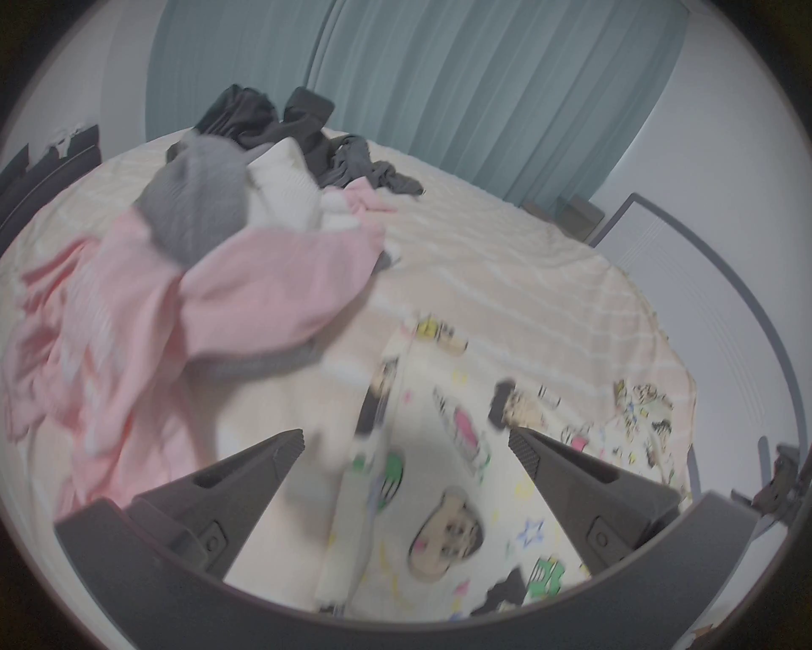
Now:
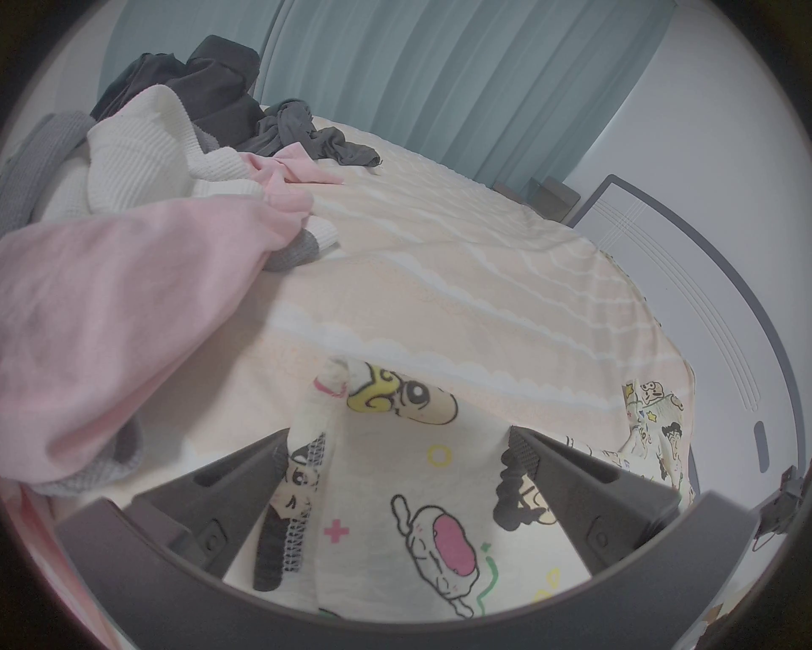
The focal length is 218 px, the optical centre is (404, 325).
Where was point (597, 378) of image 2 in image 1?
[588, 370]
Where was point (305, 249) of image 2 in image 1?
[384, 261]
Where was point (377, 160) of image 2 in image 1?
[421, 191]
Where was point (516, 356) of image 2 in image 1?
[514, 339]
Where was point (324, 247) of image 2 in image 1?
[394, 260]
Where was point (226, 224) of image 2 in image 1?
[358, 247]
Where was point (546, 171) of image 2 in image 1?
[573, 189]
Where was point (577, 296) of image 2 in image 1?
[583, 307]
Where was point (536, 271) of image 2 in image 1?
[546, 284]
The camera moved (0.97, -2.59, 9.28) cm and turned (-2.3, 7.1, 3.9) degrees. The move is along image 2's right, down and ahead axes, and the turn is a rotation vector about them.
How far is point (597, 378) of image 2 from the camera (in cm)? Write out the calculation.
Same point in image 1: (588, 370)
Lens distortion: too large to triangulate
Estimated depth ≈ 20.9 cm
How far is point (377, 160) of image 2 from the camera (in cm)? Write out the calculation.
Same point in image 1: (421, 191)
Lens distortion: too large to triangulate
Estimated depth ≈ 30.3 cm
